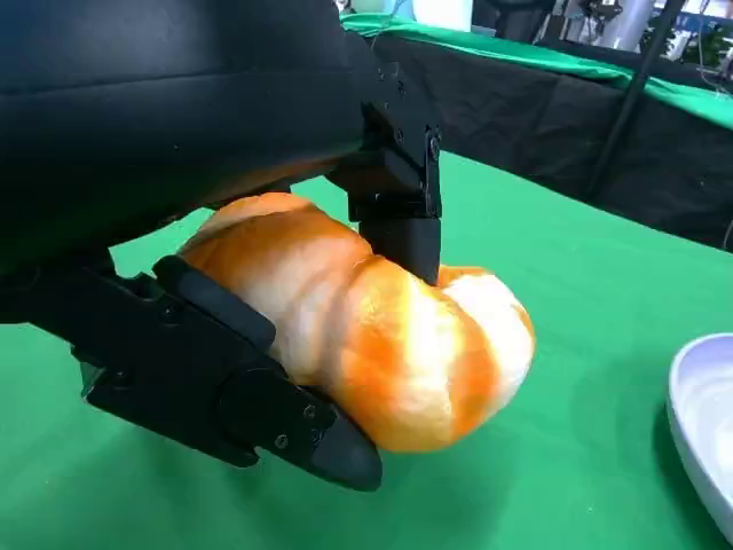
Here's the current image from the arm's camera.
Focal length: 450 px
Locate the bread with one point.
=> (379, 331)
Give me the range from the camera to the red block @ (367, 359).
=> This photo doesn't show any red block.
